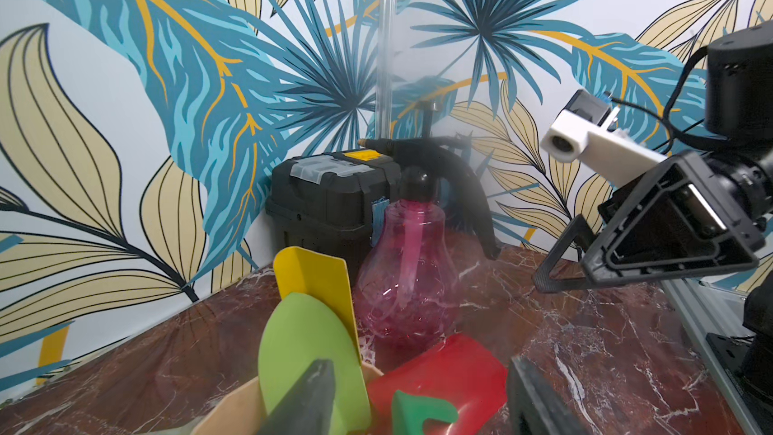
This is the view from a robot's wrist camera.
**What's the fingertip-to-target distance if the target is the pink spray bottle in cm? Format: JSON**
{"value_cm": 31.7}

